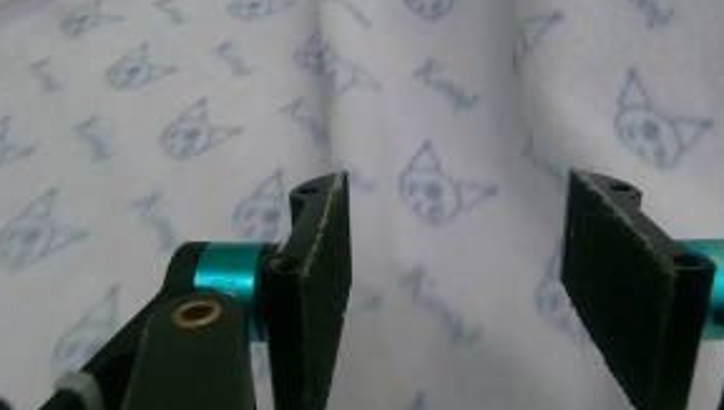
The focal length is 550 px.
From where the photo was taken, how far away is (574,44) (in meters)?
0.129

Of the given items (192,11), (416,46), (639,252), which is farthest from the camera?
(192,11)

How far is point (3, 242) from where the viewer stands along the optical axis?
7.16 inches

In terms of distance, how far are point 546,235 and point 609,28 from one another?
0.053 m

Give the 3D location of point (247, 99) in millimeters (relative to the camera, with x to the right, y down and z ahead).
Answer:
(-42, -40, 208)

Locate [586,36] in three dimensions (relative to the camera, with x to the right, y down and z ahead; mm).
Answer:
(55, -41, 129)

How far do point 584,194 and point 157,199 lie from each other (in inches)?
5.50

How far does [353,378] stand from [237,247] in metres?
0.065

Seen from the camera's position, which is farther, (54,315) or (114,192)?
(114,192)

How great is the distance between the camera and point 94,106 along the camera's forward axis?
21.8 centimetres

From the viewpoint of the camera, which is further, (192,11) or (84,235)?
(192,11)

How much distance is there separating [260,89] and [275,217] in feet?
0.206

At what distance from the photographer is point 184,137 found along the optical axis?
0.200m

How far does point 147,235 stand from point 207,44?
0.318 ft

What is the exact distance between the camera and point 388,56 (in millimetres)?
178

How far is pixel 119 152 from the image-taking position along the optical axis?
20.0 cm

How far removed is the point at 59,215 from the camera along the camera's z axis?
185 millimetres

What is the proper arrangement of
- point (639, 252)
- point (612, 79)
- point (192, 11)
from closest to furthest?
point (639, 252) → point (612, 79) → point (192, 11)

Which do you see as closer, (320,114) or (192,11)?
(320,114)

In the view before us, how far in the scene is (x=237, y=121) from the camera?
0.659 feet

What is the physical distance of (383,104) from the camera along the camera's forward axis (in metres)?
0.167

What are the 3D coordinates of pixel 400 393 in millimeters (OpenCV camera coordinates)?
(10, 46, 133)
